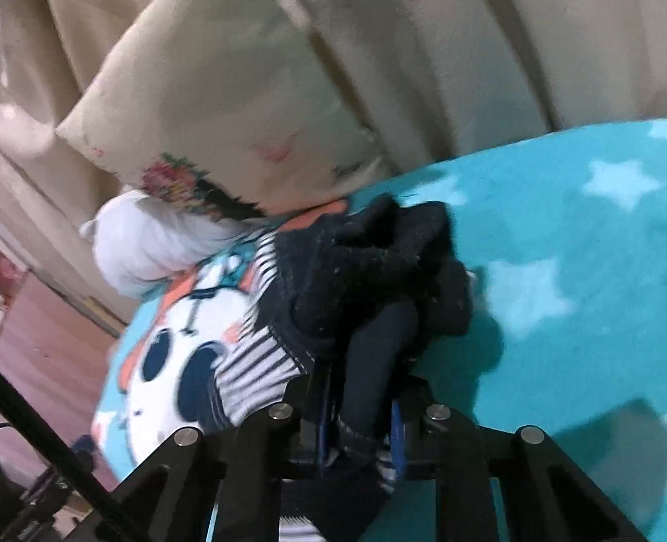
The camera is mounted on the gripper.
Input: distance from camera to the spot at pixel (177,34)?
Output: Approximately 0.141m
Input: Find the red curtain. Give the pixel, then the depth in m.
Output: I don't see the red curtain anywhere in the frame.
